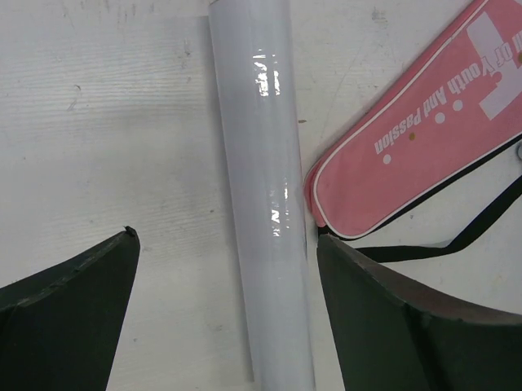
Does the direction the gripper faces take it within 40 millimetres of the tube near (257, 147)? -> no
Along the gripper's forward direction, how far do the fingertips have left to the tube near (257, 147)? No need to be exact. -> Roughly 16 centimetres ahead of the tips.
